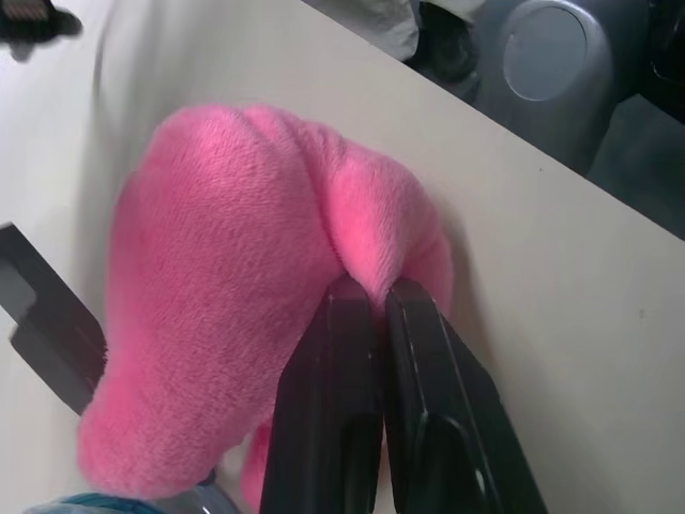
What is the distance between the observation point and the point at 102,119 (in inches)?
12.34

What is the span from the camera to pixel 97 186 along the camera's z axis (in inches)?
11.25

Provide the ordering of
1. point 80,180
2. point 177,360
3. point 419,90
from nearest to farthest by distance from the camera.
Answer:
point 177,360 → point 419,90 → point 80,180

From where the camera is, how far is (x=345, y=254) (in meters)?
0.089

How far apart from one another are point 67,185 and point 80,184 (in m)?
0.016

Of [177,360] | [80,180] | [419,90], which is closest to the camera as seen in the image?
[177,360]

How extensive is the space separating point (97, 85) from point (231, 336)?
1.130 ft

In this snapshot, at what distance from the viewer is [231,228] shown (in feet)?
0.268

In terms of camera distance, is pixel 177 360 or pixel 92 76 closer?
pixel 177 360

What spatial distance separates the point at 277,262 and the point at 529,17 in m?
0.283

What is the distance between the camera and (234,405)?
0.082 meters

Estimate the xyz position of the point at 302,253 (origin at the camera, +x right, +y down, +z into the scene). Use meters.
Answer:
(-0.008, -0.001, 0.088)

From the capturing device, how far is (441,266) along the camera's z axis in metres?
0.117

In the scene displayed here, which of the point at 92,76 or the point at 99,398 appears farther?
the point at 92,76

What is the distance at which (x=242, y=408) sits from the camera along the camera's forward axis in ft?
0.272

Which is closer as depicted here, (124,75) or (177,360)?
(177,360)

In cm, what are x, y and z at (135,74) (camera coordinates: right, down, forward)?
(-15.7, -14.0, 31.6)

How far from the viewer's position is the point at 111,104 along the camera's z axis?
316 mm

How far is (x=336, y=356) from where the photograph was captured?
64 millimetres

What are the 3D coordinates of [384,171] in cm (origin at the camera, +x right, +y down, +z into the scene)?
(1.0, -2.0, 9.7)

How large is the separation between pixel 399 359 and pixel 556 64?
27.9 cm

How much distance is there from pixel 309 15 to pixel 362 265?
229 mm

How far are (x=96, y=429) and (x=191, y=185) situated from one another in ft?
0.175
